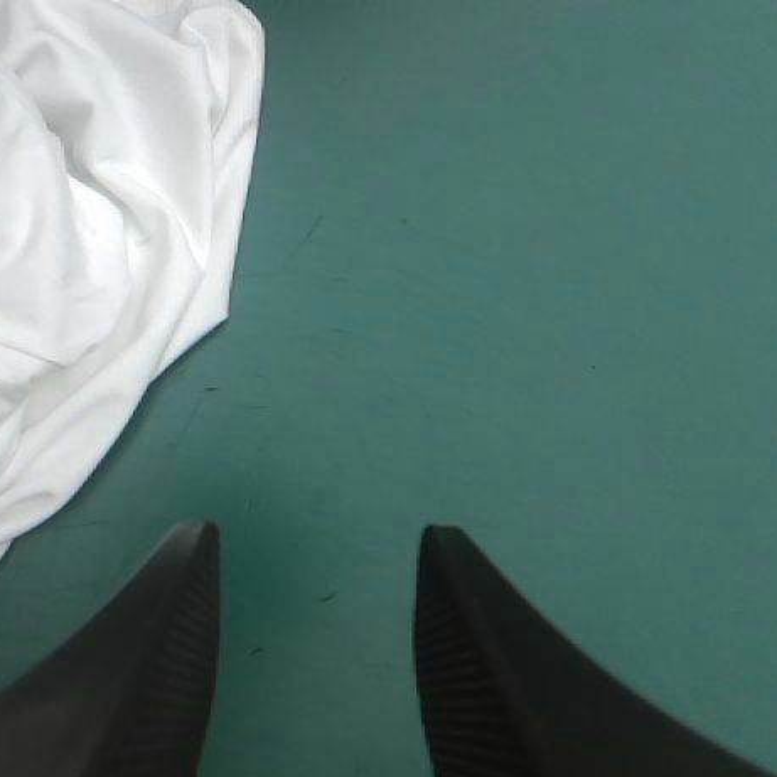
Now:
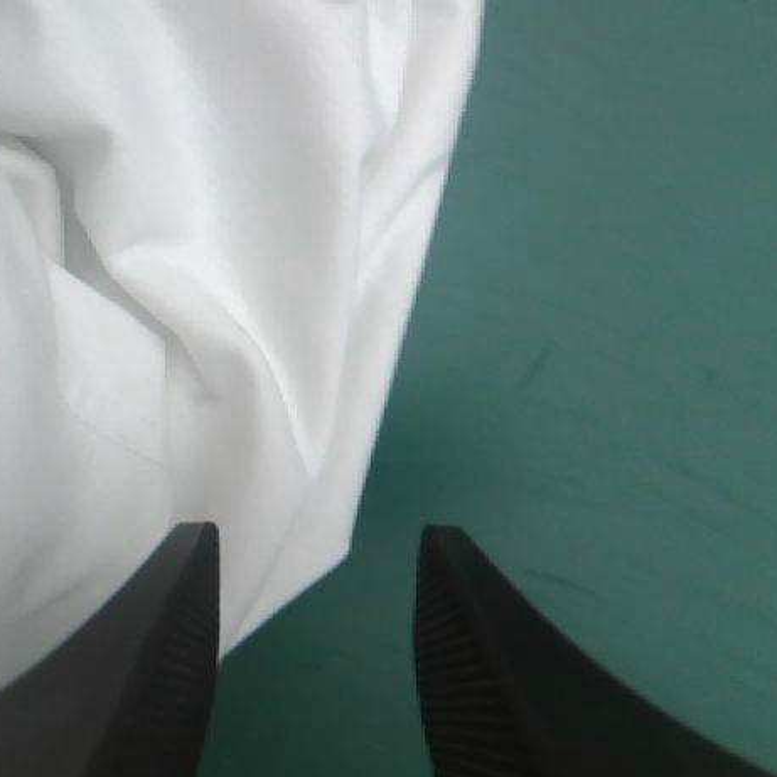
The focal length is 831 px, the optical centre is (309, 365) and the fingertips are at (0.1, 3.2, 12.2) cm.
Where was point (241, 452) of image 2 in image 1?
[164, 258]
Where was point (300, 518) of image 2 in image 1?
[199, 288]
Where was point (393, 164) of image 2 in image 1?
[228, 122]
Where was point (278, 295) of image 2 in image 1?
[177, 183]
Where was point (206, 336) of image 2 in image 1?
[142, 202]
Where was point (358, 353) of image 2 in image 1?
[220, 213]
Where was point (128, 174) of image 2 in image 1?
[100, 123]
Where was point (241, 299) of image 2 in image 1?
[159, 186]
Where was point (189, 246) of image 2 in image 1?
[131, 162]
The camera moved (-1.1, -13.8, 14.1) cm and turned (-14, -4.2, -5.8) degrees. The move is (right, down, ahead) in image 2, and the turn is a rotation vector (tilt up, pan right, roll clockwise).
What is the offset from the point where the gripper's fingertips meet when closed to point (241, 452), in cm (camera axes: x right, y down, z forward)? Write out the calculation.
Same point in image 1: (164, 258)
Lens distortion: small
Without the rotation = (164, 258) rotated by (14, 4.2, 5.8) degrees = (242, 31)
Shift in y = 31 − 452 = -421 px
Pixels from centre = 31 − 365 = -334 px
Depth = (focal length × move down − pixels from centre × move ahead) ÷ shift = (831 × (-13.8) − (-334) × 14.1) ÷ (-421) = (-11467.8 − (-4709.4)) ÷ (-421) = -6758.4 ÷ (-421) = 16.1 cm
Right of the camera = (x − centre x) × depth ÷ focal length = (241 − 309) × 16.1 ÷ 831 = -1.3 cm
Down from the camera = (y − centre y) × depth ÷ focal length = (452 − 365) × 16.1 ÷ 831 = 1.7 cm
Offset = (right, down, depth) − fingertips = (-1.3, 1.7, 16.1) − (0.1, 3.2, 12.2) = (-1.4, -1.5, 3.9) cm
Between the fingers? no
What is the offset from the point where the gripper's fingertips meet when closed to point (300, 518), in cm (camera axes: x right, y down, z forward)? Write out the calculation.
Same point in image 1: (199, 288)
Lens distortion: small
Without the rotation = (199, 288) rotated by (14, 4.2, 5.8) degrees = (276, 67)
Shift in y = 67 − 518 = -451 px
Pixels from centre = 67 − 365 = -298 px
Depth = (focal length × move down − pixels from centre × move ahead) ÷ shift = (831 × (-13.8) − (-298) × 14.1) ÷ (-451) = (-11467.8 − (-4201.8)) ÷ (-451) = -7266 ÷ (-451) = 16.1 cm
Right of the camera = (x − centre x) × depth ÷ focal length = (300 − 309) × 16.1 ÷ 831 = -0.2 cm
Down from the camera = (y − centre y) × depth ÷ focal length = (518 − 365) × 16.1 ÷ 831 = 3.0 cm
Offset = (right, down, depth) − fingertips = (-0.2, 3.0, 16.1) − (0.1, 3.2, 12.2) = (-0.3, -0.2, 3.9) cm
Between the fingers? no
